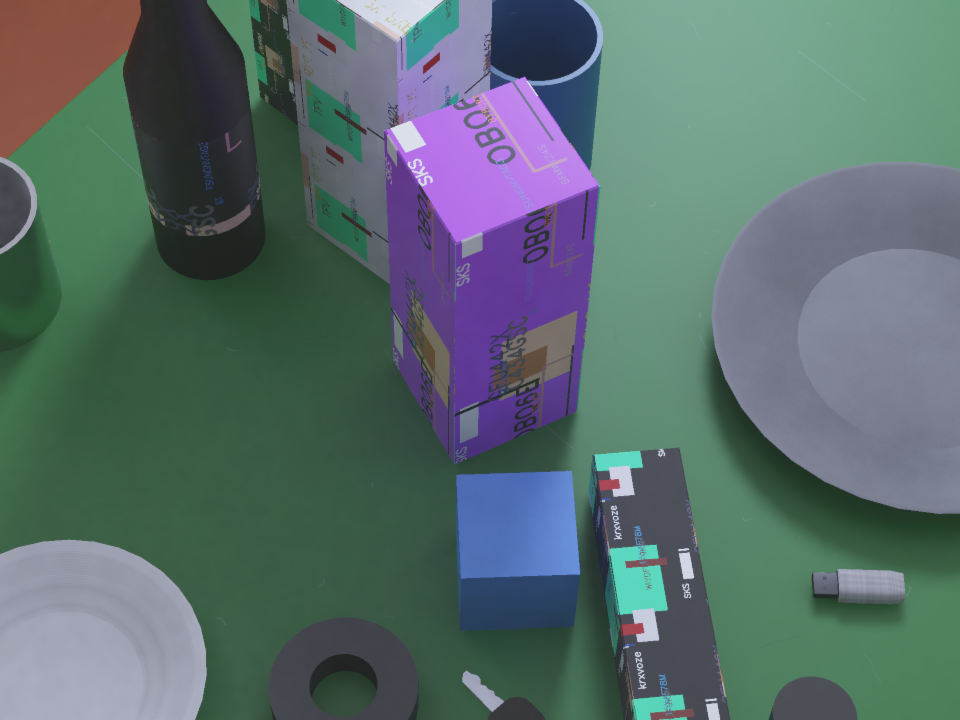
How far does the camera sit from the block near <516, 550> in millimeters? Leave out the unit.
959
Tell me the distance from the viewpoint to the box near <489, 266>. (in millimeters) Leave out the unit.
916
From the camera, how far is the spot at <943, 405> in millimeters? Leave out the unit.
1067
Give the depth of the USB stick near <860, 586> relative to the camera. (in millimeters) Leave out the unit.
1002
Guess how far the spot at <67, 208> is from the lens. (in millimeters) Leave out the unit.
1135
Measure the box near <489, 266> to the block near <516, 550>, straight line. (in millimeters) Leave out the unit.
138
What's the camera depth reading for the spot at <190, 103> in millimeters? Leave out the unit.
991
